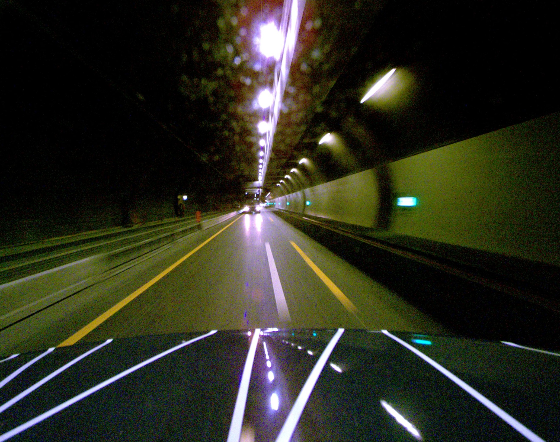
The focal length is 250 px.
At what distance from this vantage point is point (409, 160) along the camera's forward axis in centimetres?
953

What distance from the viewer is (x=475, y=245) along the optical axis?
7118mm

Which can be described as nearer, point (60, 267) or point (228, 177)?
point (60, 267)

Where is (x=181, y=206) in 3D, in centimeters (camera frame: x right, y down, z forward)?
(-1305, -195, 3125)

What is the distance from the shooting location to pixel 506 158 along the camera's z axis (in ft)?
20.3

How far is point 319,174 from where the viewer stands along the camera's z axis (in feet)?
69.3

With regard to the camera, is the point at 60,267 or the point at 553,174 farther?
the point at 60,267

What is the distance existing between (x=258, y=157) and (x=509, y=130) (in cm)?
2794

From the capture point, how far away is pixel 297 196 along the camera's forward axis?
37.2 metres

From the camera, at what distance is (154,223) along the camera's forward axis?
74.0 feet

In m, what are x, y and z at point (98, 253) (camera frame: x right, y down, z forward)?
(-6.80, 1.22, 8.76)

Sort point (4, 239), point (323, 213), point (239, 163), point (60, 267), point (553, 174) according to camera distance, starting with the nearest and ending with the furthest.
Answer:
point (553, 174)
point (60, 267)
point (4, 239)
point (323, 213)
point (239, 163)

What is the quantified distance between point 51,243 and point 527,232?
17444mm

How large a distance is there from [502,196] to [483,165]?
92 cm

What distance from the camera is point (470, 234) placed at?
733 centimetres

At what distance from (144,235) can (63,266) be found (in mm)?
7237

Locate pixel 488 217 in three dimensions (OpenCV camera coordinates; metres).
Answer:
(5.31, -0.11, 6.87)

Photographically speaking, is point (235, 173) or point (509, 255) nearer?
point (509, 255)

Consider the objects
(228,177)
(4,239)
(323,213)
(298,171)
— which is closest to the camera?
(4,239)

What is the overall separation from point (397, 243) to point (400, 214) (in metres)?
1.68

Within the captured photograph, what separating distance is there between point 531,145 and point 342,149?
894 cm

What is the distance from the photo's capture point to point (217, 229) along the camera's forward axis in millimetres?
16005

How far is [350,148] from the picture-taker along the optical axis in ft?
43.2
